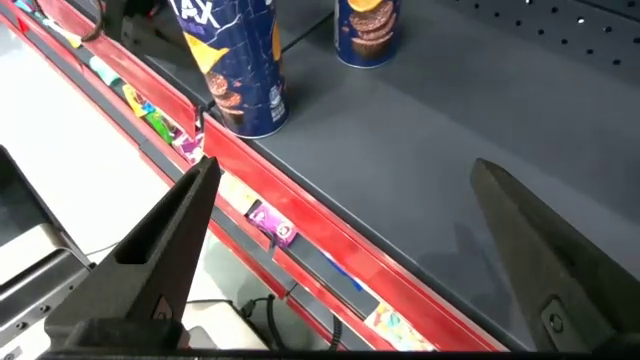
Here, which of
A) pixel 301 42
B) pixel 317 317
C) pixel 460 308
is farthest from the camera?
pixel 317 317

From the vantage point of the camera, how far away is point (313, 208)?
0.876ft

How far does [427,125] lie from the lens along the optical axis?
30.0 centimetres

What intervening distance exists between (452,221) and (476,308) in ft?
0.208

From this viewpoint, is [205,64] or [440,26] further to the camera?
[440,26]

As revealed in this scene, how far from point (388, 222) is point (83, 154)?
1.636 metres

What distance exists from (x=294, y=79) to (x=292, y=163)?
0.105m

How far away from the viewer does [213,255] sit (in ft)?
3.849

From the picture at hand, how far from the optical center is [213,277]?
1.141 m

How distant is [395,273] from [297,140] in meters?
0.141

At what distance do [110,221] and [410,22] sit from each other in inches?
53.58

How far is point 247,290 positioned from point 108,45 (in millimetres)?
895

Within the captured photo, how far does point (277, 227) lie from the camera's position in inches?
26.99

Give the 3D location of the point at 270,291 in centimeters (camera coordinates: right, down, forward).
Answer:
(-15.9, 36.8, 109.2)

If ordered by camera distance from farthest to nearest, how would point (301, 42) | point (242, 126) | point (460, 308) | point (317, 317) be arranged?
point (317, 317), point (301, 42), point (242, 126), point (460, 308)

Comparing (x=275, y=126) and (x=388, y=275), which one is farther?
(x=275, y=126)

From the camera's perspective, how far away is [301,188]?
10.77 inches

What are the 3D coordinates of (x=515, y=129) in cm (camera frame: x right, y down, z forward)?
(17.8, -4.7, 29.5)

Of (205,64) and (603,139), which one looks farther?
(603,139)

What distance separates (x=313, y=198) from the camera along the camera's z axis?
0.268m

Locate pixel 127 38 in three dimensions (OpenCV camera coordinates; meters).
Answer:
(-0.223, -0.167, 0.381)

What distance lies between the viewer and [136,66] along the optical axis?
1.208 feet

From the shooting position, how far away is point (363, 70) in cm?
34.0
